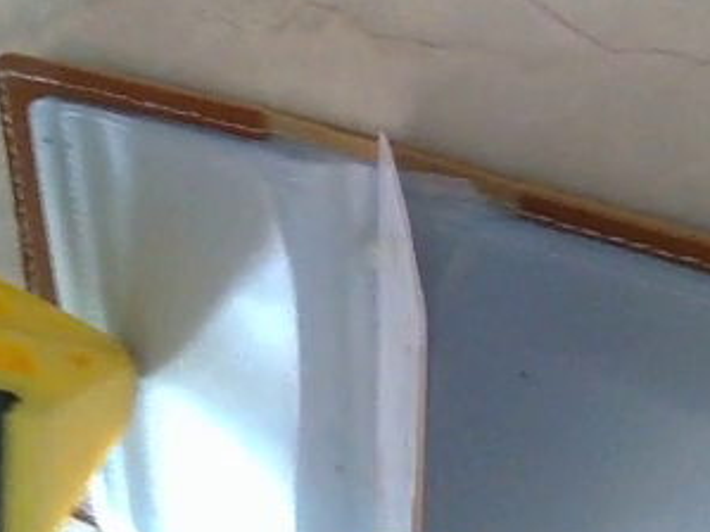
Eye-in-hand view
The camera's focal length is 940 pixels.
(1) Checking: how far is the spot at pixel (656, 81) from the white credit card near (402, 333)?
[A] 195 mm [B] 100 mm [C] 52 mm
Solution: [C] 52 mm
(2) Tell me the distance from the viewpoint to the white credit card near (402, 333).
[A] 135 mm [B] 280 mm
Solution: [A] 135 mm
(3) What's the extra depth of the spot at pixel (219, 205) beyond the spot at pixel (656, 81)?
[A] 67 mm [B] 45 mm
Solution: [B] 45 mm
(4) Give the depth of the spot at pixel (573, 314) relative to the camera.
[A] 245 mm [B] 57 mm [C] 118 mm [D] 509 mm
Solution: [C] 118 mm
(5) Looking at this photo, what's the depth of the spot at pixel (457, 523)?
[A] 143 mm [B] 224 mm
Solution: [A] 143 mm
